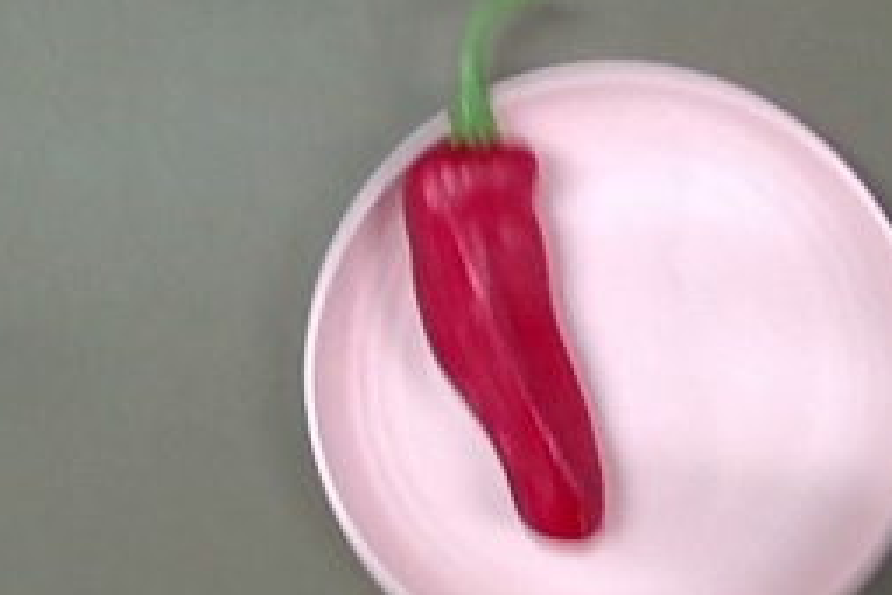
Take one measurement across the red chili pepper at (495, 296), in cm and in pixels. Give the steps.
Actual size ≈ 14.9 cm
Endpoints: (459, 52), (530, 526)
Size in the image = √((530 − 459)² + (526 − 52)²) = 479 px
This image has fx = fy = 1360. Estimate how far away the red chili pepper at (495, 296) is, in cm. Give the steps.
Depth = focal length × actual size ÷ size in the image = 1360 × 14.9 ÷ 479 = 42.3 cm
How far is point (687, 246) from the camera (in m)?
0.446
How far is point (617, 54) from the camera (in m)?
0.450
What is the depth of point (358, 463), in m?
0.445
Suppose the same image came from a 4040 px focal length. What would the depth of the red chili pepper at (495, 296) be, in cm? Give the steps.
Depth = focal length × actual size ÷ size in the image = 4040 × 14.9 ÷ 479 = 125.7 cm
